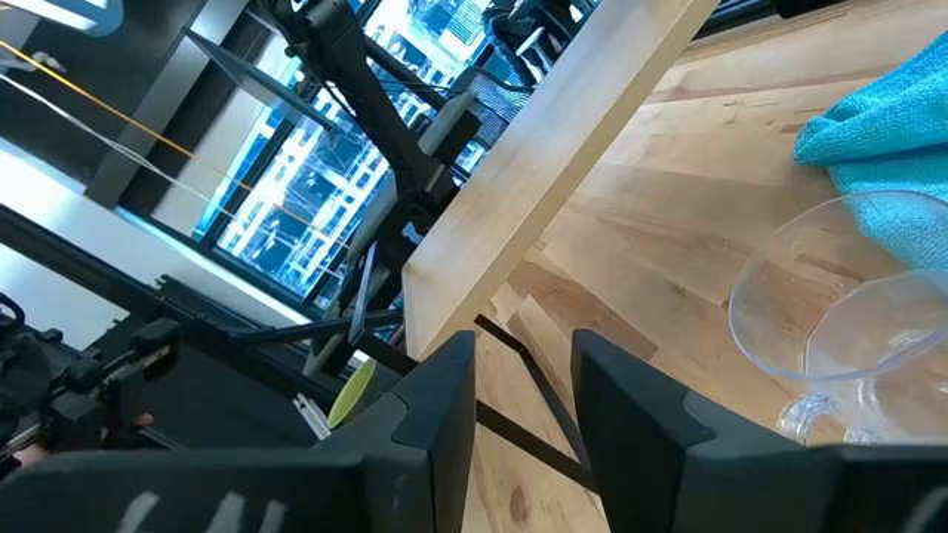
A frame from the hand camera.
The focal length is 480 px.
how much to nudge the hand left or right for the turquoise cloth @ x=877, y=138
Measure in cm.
Right 19.6 cm.
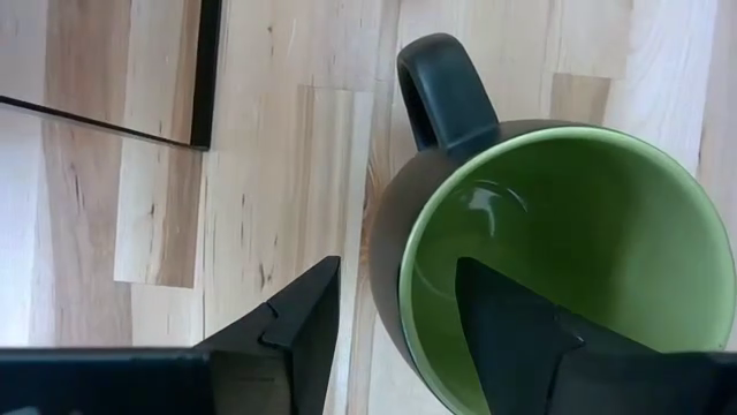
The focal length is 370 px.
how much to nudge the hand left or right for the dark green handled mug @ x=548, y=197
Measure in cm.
Right 6.2 cm.
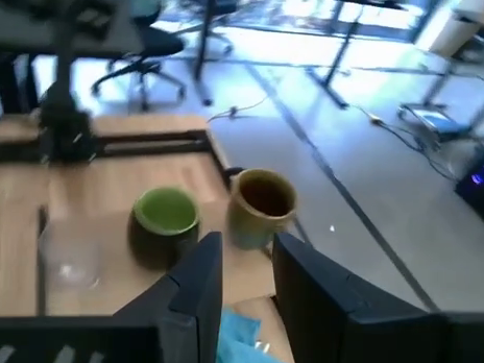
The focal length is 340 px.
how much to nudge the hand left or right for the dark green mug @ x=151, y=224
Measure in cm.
Left 10.4 cm.
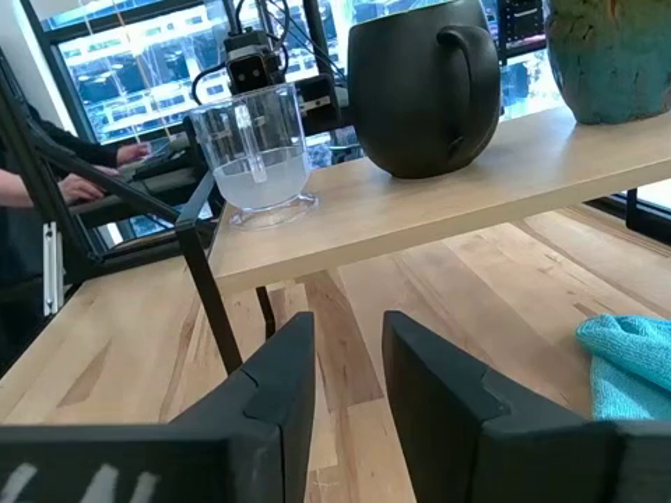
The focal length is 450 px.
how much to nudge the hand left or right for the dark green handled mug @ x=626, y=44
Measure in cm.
Right 19.5 cm.
